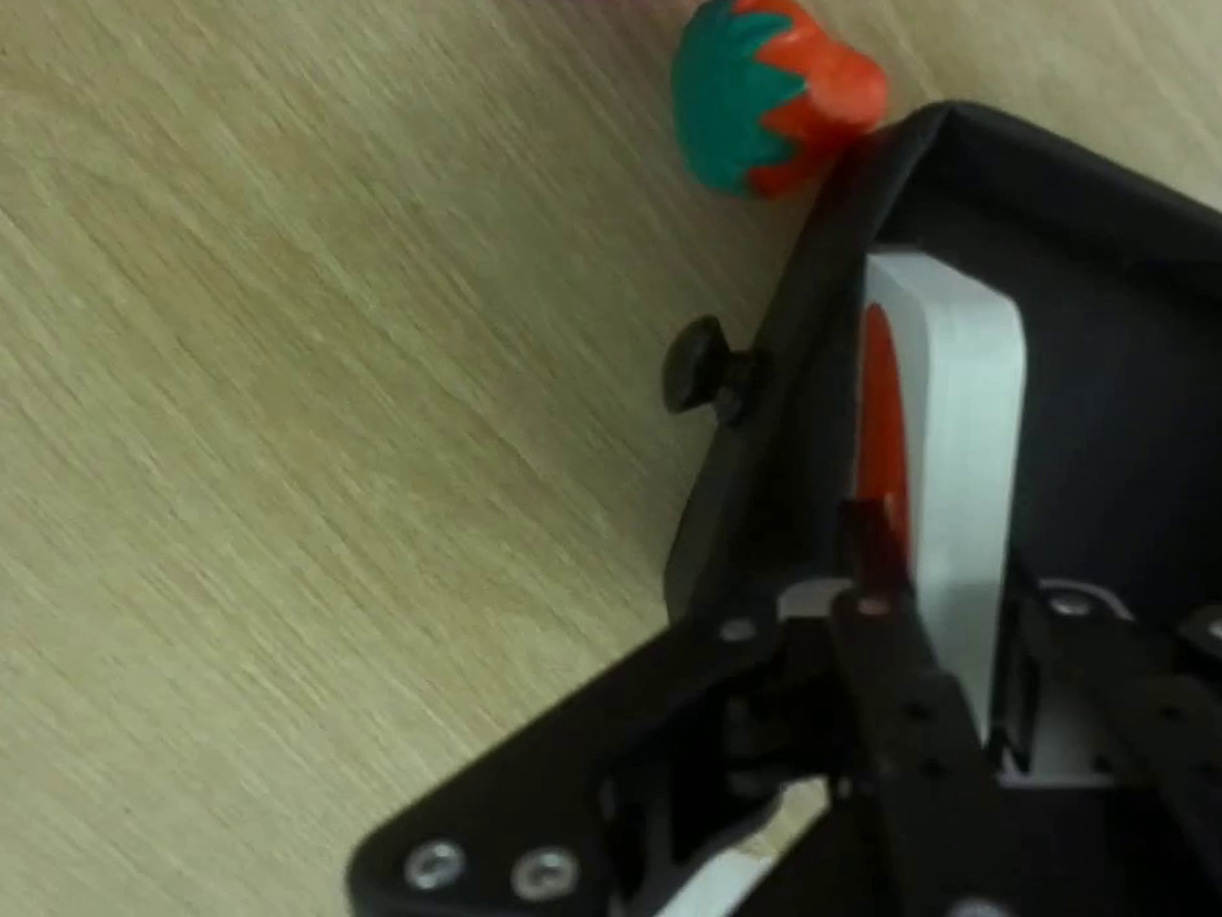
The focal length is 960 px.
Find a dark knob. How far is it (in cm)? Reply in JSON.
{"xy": [706, 371], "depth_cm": 23.8}
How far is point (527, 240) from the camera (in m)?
0.24
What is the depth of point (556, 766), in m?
0.10
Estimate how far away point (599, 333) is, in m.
0.25
